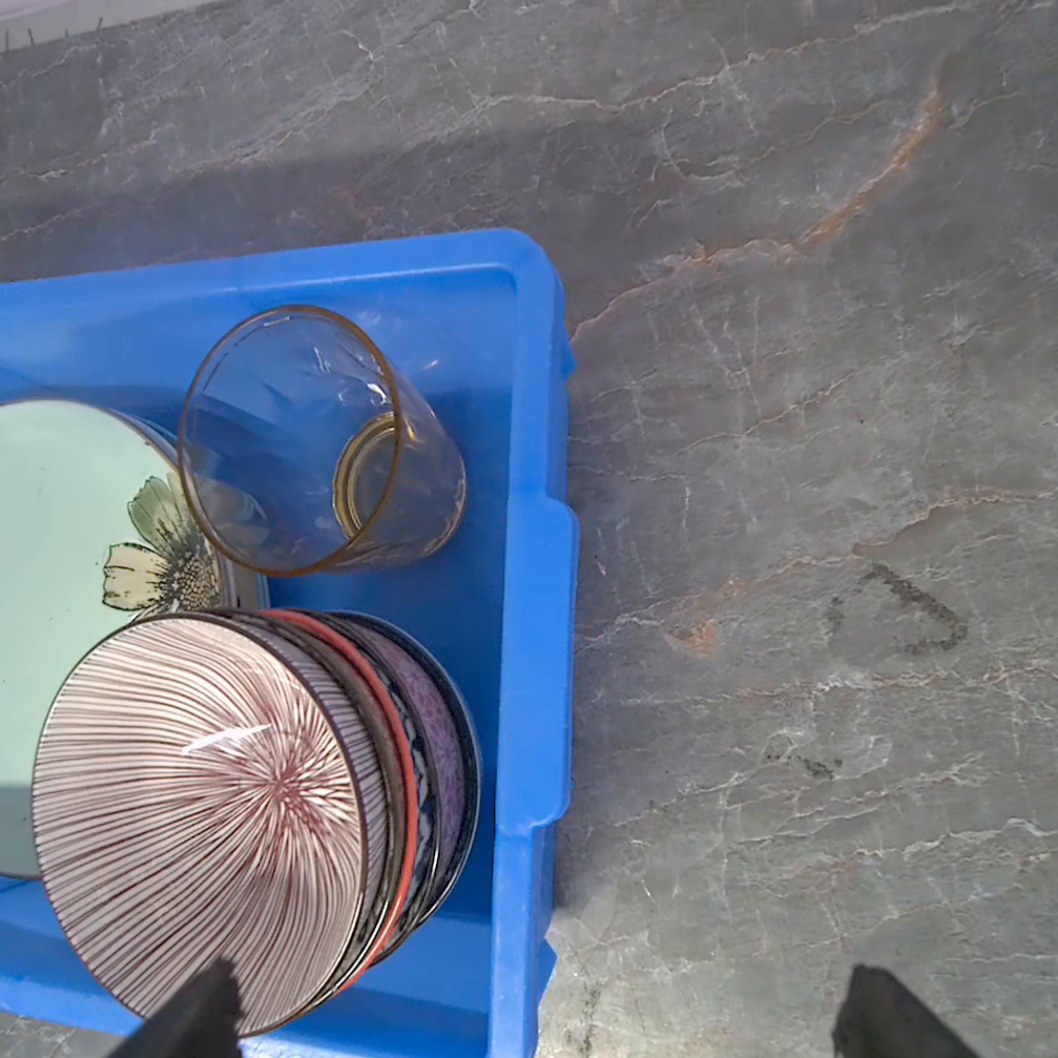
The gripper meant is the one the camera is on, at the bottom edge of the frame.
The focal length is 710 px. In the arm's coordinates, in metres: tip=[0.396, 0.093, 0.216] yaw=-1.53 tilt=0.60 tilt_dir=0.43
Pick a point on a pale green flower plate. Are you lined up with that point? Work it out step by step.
Pale green flower plate: at (33, 544)
Spot straight below the gripper: (654, 779)
Offset right in the picture ≈ -0.284 m
Offset up in the picture ≈ 0.097 m
Picture right, in the arm's axes = (cos(yaw), sin(yaw)) = (cos(-1.53), sin(-1.53)) = (0.041, -0.999)
Picture up, in the arm's axes = (-sin(yaw), cos(yaw)) = (0.999, 0.041)
Move = offset right × picture right + offset up × picture up = -0.284 × (0.041, -0.999) + 0.097 × (0.999, 0.041) = (0.085, 0.288) m
New position = tip + move = (0.396, 0.093) + (0.085, 0.288) = (0.481, 0.381) m
Distance to move = √(0.085² + 0.288²) = 0.300 m
Lined up (within 0.02 m)? 0.300 ≥ 0.02, so no
